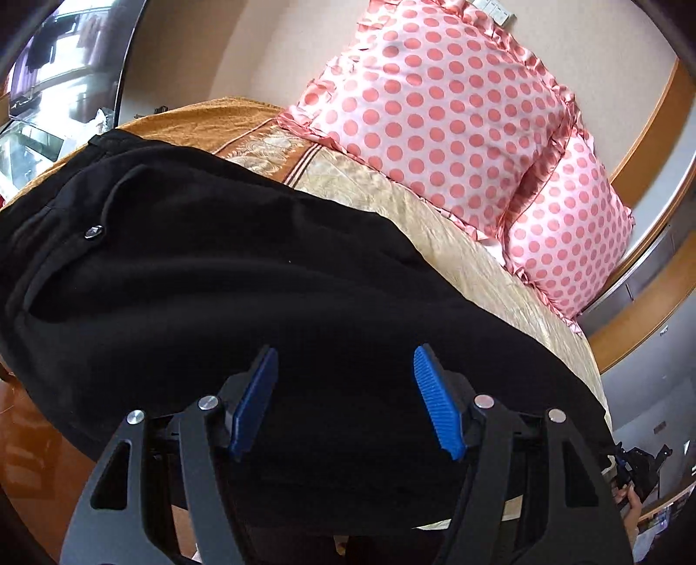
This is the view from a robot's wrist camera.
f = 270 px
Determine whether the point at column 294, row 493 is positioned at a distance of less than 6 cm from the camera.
No
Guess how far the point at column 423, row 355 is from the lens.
About 11.0 cm.
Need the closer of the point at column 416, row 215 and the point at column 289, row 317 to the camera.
The point at column 289, row 317 is nearer the lens.
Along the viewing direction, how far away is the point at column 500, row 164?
About 41.4 cm.
